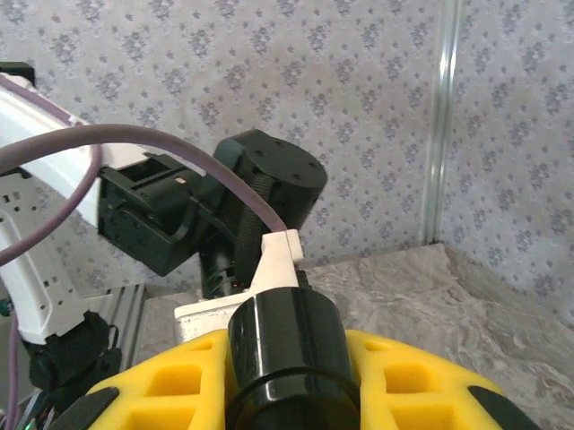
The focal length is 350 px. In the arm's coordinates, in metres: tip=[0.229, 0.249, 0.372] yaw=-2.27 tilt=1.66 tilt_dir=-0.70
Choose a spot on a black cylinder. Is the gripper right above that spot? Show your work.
Black cylinder: pixel (293, 381)
Where the gripper would land: (292, 347)
Offset right in the image ~ 0.001 m
Offset up in the image ~ -0.027 m
Image right, in the arm's axes = (cos(yaw), sin(yaw)) = (cos(-2.27), sin(-2.27)) = (-0.644, -0.765)
Image up, in the arm's axes = (-sin(yaw), cos(yaw)) = (0.765, -0.644)
Move = offset right * image right + offset up * image up = 0.001 * (-0.644, -0.765) + (-0.027) * (0.765, -0.644) = (-0.021, 0.017) m
New position = tip + move = (0.229, 0.249) + (-0.021, 0.017) = (0.208, 0.266) m
Length of the move = sqrt((-0.021)**2 + 0.017**2) = 0.027 m
Lined up (within 0.02 m)? 0.027 >= 0.02, so no
